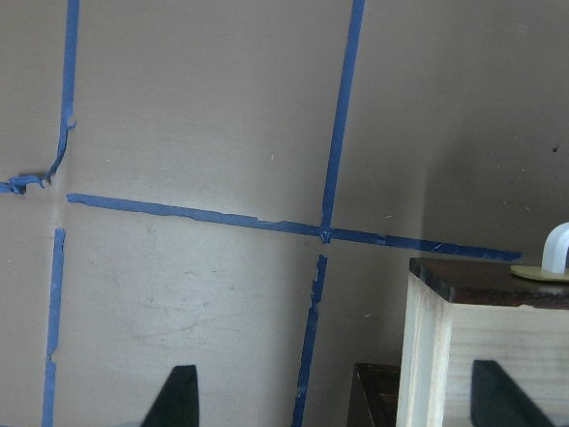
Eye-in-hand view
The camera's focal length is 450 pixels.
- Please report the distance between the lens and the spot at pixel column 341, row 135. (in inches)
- The depth is 15.7 in.
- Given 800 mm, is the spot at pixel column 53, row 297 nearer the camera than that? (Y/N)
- Y
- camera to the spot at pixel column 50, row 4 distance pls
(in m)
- 0.387 m.
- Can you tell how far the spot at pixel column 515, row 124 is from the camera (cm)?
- Close to 39.3 cm.
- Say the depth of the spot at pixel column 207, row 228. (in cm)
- Roughly 41.1 cm.
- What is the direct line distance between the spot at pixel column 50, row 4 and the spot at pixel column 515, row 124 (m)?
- I get 0.416 m.
